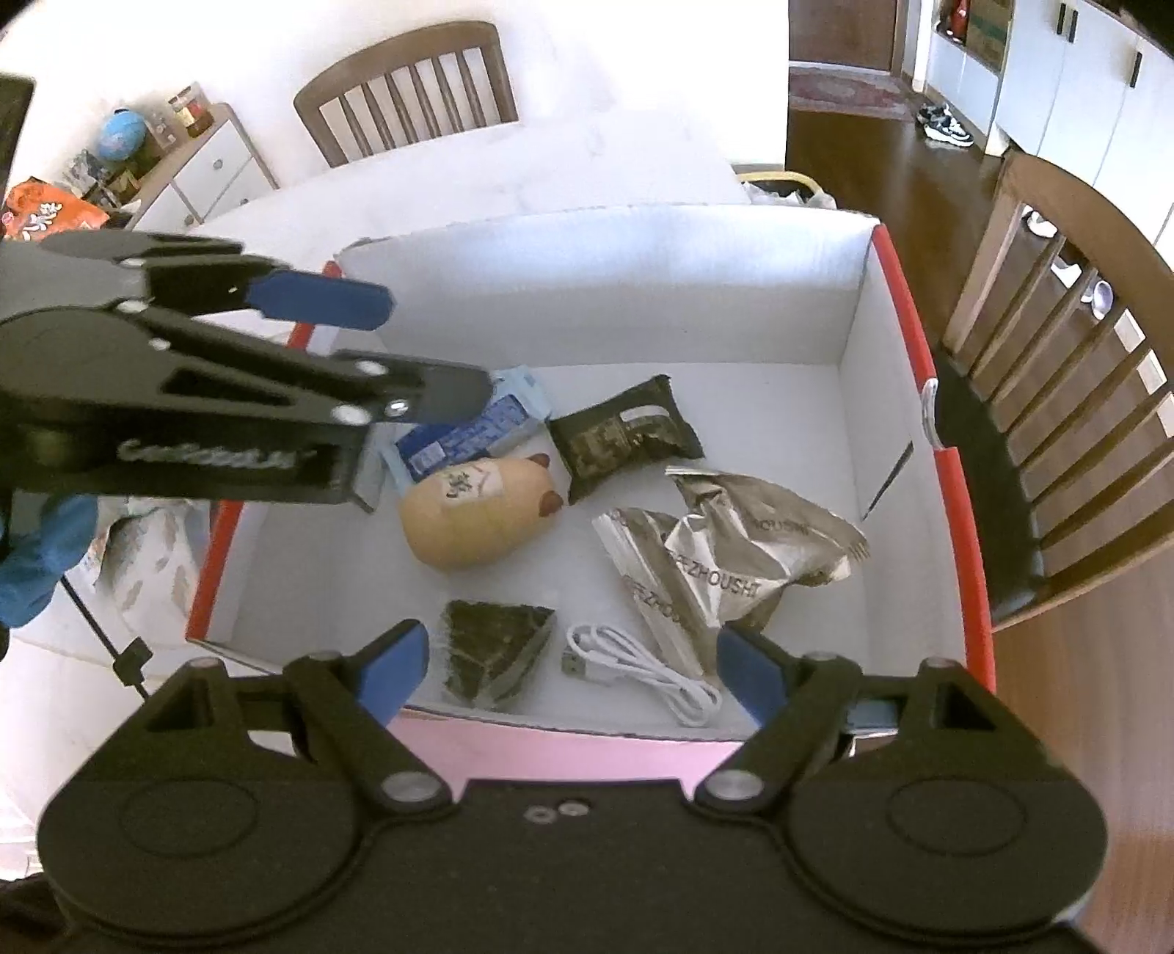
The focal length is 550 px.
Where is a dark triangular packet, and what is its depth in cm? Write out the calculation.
Position in the image: (495, 644)
Opposite edges: (447, 652), (538, 660)
Size in the image = sqrt((538 - 447)^2 + (660 - 652)^2) = 91 px
Physical size: about 4.1 cm
Depth = focal length * physical size / size in the image = 550 * 4.1 / 91 = 24.8 cm
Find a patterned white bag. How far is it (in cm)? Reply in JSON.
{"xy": [147, 572], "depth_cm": 32.6}
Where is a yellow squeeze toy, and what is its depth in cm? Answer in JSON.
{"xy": [471, 516], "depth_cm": 24.0}
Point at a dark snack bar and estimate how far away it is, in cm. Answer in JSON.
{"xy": [623, 441], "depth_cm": 26.1}
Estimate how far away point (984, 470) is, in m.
0.559
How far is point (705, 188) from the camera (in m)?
0.386
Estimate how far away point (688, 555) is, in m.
0.222
